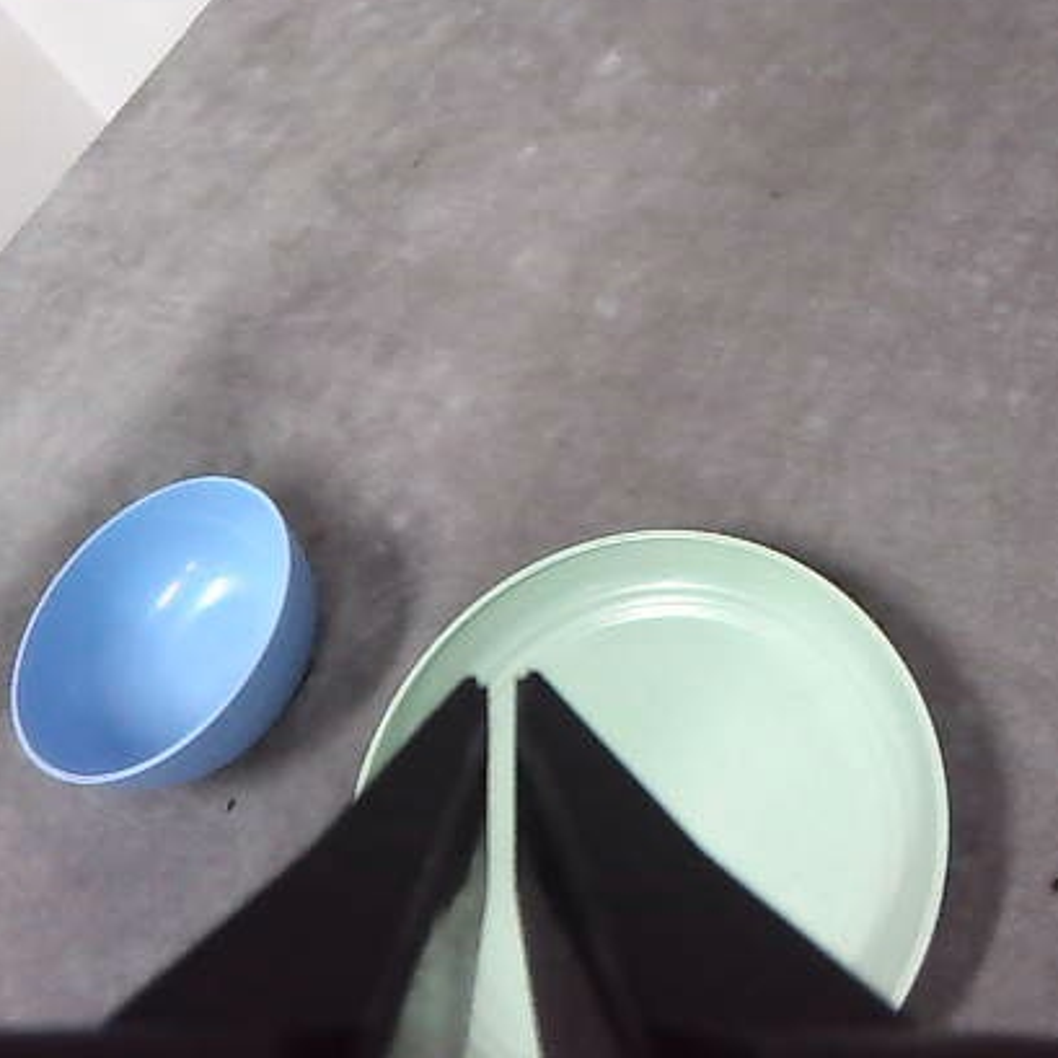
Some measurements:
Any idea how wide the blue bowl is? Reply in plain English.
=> Probably around 5.1 inches.
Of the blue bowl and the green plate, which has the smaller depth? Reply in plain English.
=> Should be the green plate.
